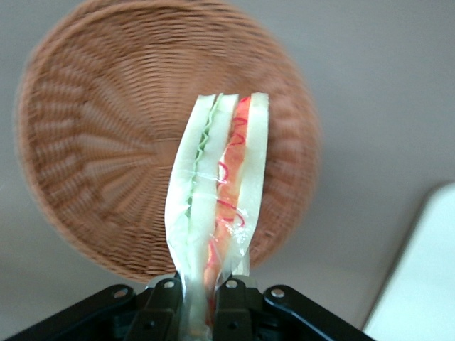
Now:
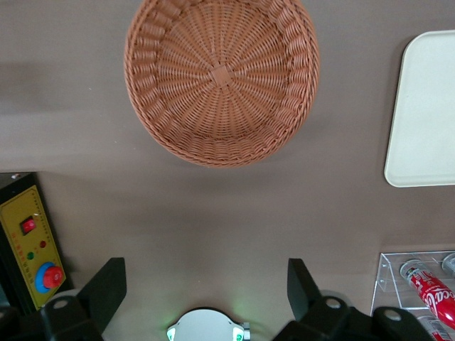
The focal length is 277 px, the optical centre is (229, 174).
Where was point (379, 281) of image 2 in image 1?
out of view
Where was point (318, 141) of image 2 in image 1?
[284, 272]
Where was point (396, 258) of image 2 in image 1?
out of view
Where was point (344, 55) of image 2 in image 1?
[350, 176]
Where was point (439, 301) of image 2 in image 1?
out of view
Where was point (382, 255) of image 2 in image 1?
out of view
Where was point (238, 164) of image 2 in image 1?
hidden
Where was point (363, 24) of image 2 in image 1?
[387, 145]
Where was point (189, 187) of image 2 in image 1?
[91, 277]
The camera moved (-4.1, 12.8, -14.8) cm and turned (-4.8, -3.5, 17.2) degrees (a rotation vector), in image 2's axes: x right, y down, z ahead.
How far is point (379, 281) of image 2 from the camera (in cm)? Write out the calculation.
Same point in image 1: out of view, so can't triangulate
Estimated depth ~ 62.0 cm
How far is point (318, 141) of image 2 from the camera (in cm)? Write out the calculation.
Same point in image 1: (284, 272)
Lens distortion: small
With the camera's turn undone = (284, 272) rotated by (4.8, 3.5, -17.2) degrees = (323, 226)
Parallax in y = 226 - 141 = 85 px
Pixels from centre = 226 - 174 = 52 px
Depth = (focal length * move down - pixels from centre * move ahead) / parallax = (277 * 12.8 - 52 * (-14.8)) / 85 = (3545.6 - (-769.6)) / 85 = 4315.2 / 85 = 50.8 cm
